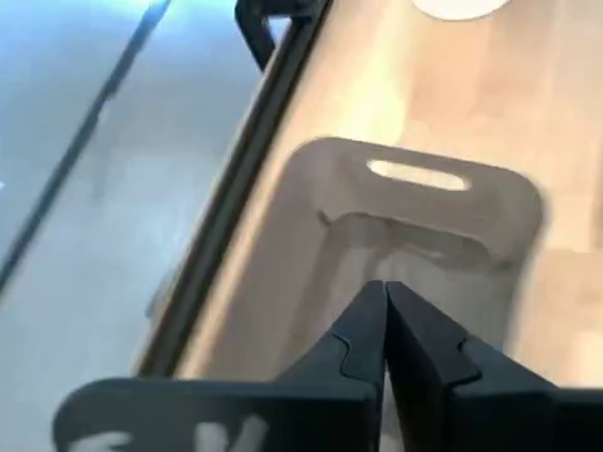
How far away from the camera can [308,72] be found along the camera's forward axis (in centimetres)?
36.2

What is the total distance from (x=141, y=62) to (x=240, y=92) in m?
0.525

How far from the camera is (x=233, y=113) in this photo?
154.7 centimetres

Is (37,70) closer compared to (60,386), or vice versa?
(60,386)

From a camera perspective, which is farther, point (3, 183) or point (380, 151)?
point (3, 183)

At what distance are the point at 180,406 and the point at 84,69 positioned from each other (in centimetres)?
217.2

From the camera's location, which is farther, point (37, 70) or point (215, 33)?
point (37, 70)

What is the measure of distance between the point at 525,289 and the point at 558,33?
21.6cm

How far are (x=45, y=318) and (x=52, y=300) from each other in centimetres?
5.9

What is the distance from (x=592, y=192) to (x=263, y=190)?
0.773ft

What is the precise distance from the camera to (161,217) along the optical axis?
4.753ft

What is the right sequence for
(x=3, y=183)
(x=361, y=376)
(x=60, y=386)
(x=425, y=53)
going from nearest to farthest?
(x=361, y=376) → (x=425, y=53) → (x=60, y=386) → (x=3, y=183)

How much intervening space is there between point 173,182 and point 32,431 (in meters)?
0.882

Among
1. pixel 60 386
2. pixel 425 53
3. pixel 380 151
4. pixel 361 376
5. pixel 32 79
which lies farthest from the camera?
pixel 32 79

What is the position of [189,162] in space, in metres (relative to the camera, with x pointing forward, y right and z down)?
(1.509, -0.402, -0.229)

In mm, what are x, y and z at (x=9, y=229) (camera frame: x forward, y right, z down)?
(1613, -1094, 12)

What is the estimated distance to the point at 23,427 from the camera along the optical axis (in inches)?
51.17

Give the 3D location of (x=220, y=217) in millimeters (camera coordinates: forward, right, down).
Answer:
(315, -61, -6)

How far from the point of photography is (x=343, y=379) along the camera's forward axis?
2.27 inches

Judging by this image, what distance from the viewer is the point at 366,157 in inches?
9.39

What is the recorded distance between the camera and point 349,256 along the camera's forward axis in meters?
0.282

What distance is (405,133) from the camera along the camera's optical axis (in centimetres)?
31.3

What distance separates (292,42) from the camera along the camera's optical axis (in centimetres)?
36.2
